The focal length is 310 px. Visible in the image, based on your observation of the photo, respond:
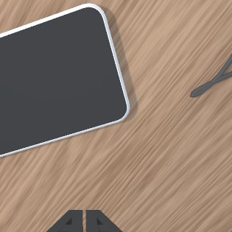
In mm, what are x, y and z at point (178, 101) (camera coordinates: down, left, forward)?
(-9, -41, 212)

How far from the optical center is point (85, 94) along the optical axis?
0.197m

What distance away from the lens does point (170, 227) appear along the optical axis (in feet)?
0.804

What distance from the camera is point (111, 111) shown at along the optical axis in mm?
202

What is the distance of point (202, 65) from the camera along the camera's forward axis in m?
0.206

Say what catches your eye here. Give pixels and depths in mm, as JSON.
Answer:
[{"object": "phone", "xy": [8, 92], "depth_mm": 192}]

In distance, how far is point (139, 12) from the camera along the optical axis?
0.633 feet

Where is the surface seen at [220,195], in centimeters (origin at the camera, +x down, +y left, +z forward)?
(6.1, -7.9, 23.9)

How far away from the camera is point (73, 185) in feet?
0.742

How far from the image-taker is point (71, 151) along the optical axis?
0.217 m

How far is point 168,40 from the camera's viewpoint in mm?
199
